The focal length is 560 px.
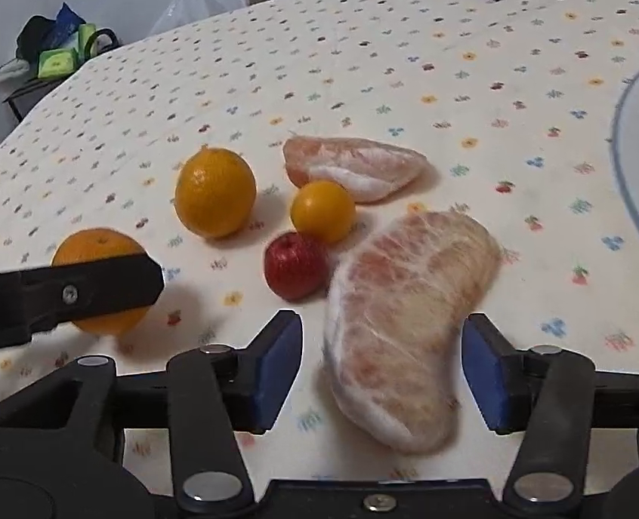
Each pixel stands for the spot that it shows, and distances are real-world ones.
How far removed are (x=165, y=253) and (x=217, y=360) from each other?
16.4cm

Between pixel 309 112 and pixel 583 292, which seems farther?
pixel 309 112

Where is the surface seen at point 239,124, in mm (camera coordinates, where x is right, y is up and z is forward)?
(-49, 80, 328)

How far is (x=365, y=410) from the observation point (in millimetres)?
146

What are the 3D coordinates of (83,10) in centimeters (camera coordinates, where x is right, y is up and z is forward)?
(-85.6, 84.0, 172.7)

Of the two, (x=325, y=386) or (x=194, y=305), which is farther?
(x=194, y=305)

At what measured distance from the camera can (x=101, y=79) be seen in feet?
1.636

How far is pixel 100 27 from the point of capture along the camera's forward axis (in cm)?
176.4

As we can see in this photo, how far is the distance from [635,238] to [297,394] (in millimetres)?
126

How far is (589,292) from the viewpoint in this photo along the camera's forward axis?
0.547 feet

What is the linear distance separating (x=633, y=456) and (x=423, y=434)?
0.055 meters

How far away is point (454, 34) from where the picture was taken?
1.098ft

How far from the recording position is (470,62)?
0.297 meters

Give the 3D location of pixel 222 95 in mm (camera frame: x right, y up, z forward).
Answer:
(-67, 109, 368)

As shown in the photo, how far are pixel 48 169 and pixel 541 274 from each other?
0.339m

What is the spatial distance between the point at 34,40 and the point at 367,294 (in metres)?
1.985

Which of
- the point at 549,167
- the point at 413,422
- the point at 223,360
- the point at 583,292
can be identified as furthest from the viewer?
the point at 549,167

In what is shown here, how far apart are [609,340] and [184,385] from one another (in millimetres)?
125

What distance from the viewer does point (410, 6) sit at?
39.8cm

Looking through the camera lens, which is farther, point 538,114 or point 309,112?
point 309,112

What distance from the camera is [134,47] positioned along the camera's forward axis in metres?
0.543

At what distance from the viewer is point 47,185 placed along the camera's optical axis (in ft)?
1.153

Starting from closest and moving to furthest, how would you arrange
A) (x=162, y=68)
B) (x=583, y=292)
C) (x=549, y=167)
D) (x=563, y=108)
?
(x=583, y=292) < (x=549, y=167) < (x=563, y=108) < (x=162, y=68)
